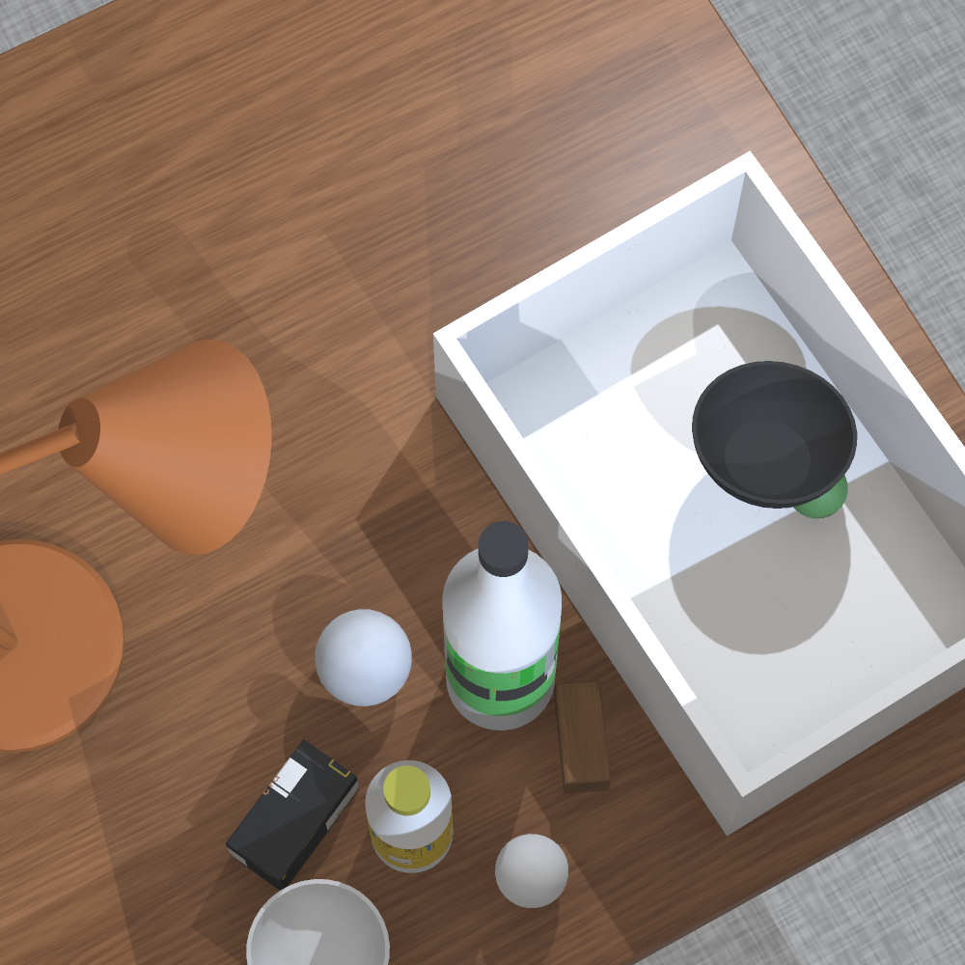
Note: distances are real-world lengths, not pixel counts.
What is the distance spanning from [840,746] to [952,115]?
143.8 cm

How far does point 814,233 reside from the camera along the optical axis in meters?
2.051

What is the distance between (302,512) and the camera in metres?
1.979

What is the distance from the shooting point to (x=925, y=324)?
3.037 metres

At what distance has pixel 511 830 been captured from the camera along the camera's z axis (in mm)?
1904

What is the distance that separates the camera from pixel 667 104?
2.086 metres

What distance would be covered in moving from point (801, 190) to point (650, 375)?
0.188 metres

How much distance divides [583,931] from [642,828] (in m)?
0.082

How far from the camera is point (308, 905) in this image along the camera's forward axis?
1.877 m

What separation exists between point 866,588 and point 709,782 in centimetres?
20.0

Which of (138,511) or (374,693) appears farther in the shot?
(374,693)

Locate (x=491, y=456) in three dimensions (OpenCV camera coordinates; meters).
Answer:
(0.006, -0.018, 1.941)

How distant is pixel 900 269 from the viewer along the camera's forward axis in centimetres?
305.9

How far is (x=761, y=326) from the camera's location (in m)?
2.023

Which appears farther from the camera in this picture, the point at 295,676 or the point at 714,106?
the point at 714,106

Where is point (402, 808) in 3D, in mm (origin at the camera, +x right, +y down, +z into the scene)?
(-51, 208, 1773)

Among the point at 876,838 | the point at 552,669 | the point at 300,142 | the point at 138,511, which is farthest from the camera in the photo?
the point at 876,838
